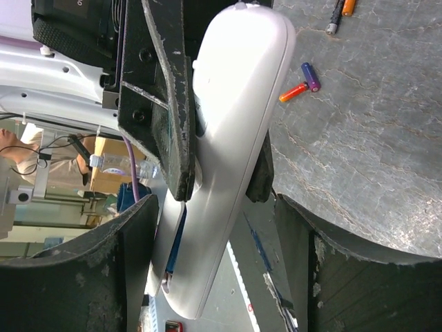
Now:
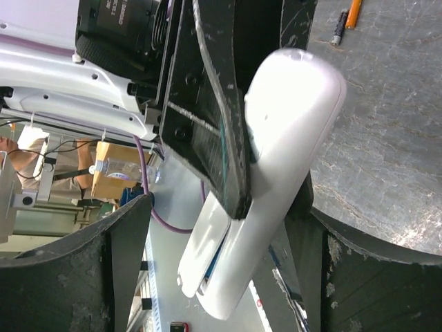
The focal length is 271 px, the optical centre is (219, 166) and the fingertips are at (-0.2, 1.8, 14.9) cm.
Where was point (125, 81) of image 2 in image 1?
[95, 72]
